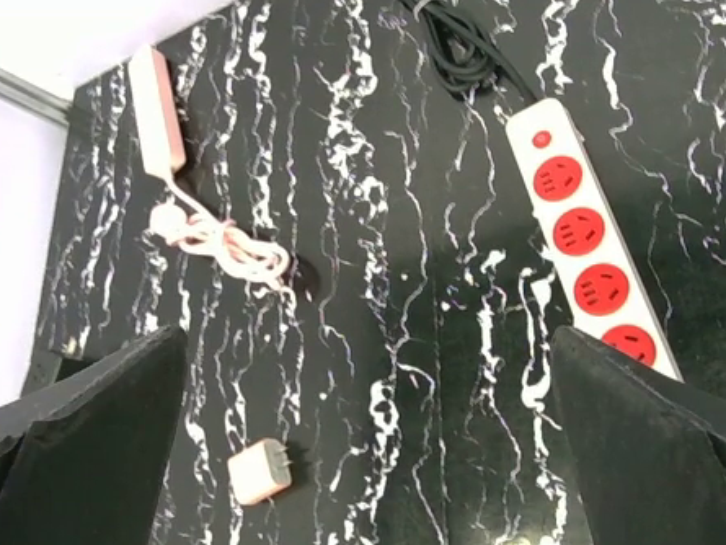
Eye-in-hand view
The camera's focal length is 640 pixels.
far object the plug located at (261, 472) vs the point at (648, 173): The plug located at (261, 472)
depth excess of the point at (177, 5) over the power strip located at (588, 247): 0.380 m
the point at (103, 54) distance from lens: 0.899 m
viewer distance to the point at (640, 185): 0.455 m
